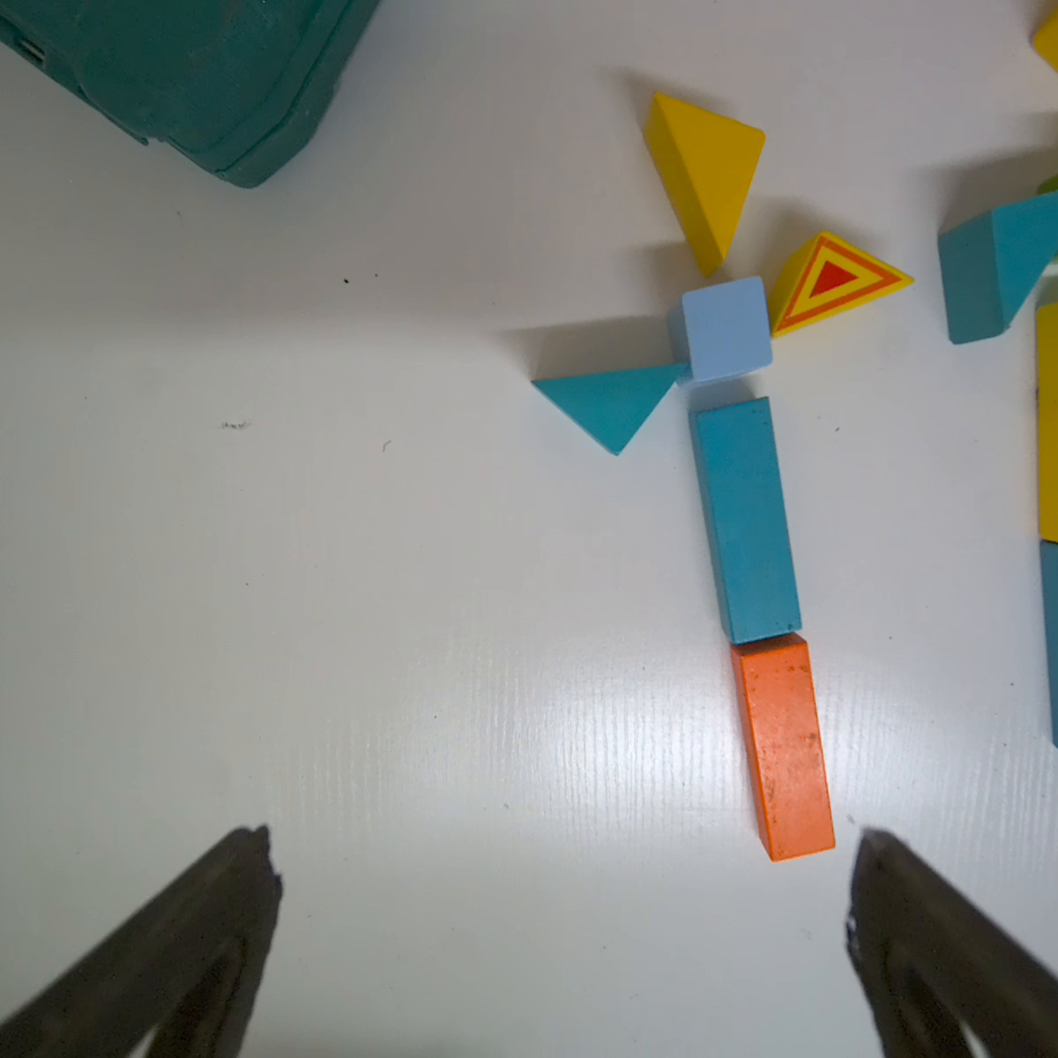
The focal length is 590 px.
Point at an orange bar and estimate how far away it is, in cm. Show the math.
Position in the image: (772, 663)
Endpoints: (768, 639), (799, 855)
Apparent span = sqrt((799 - 768)^2 + (855 - 639)^2) = 218 px
Physical span ≈ 9.1 cm
Distance = focal length * physical span / apparent span = 590 * 9.1 / 218 = 24.6 cm
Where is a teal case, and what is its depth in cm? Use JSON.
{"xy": [214, 78], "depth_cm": 17.8}
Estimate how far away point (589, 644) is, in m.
0.257
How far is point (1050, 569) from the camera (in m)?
0.252
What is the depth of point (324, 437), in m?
0.244
